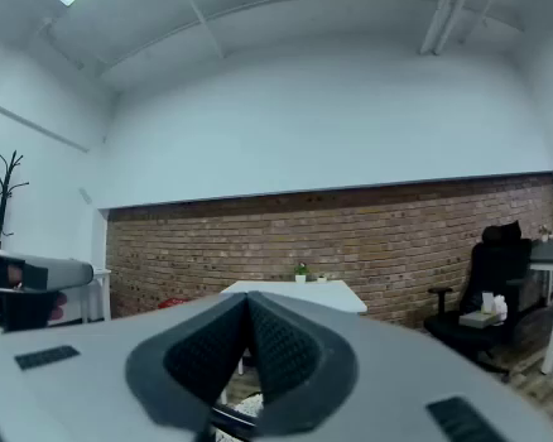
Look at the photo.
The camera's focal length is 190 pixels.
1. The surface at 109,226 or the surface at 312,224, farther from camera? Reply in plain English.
Of the surface at 109,226 and the surface at 312,224, the one with the larger depth is the surface at 109,226.
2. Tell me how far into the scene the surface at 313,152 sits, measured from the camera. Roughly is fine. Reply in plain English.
From where the picture was taken, the surface at 313,152 is about 1.4 meters away.
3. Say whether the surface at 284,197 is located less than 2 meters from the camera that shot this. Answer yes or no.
Yes
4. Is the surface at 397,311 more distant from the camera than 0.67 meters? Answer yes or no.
Yes
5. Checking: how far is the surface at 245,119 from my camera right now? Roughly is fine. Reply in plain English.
The camera sees the surface at 245,119 at a depth of 1.5 meters.
